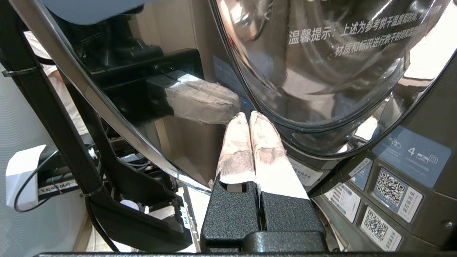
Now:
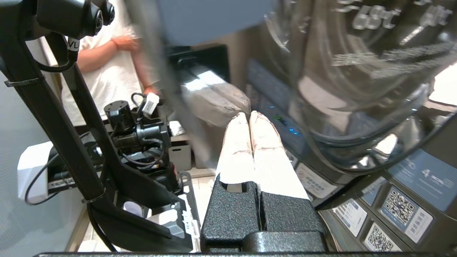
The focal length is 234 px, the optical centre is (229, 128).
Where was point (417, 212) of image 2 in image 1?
[407, 192]
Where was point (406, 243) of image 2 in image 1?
[400, 223]
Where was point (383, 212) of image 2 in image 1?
[375, 195]
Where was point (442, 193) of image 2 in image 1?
[429, 170]
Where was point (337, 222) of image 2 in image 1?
[333, 210]
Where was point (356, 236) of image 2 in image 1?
[352, 221]
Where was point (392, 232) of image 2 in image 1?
[385, 214]
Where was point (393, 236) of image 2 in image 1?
[387, 218]
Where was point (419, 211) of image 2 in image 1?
[409, 190]
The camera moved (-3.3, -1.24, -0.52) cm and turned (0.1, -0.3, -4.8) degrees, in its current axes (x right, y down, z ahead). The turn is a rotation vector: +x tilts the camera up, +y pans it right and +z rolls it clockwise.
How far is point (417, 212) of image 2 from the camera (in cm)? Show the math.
Same point in image 1: (407, 192)
Lens distortion: small
Corrected for the turn = (407, 192) rotated by (-0.1, 0.3, 4.8) degrees = (403, 207)
Disparity in x = 403 − 417 = -14 px
Pixels from centre = 403 − 229 = 174 px
Depth = (focal length × move right − pixels from centre × move ahead) ÷ disparity = (234 × (-3.3) − 174 × (-0.52)) ÷ (-14) = (-772.2 − (-90.48)) ÷ (-14) = -681.72 ÷ (-14) = 48.7 cm
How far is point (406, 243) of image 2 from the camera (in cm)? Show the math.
Same point in image 1: (400, 223)
Lens distortion: small
Corrected for the turn = (400, 223) rotated by (-0.1, 0.3, 4.8) degrees = (393, 238)
Disparity in x = 393 − 406 = -13 px
Pixels from centre = 393 − 229 = 164 px
Depth = (focal length × move right − pixels from centre × move ahead) ÷ disparity = (234 × (-3.3) − 164 × (-0.52)) ÷ (-13) = (-772.2 − (-85.28)) ÷ (-13) = -686.92 ÷ (-13) = 52.8 cm
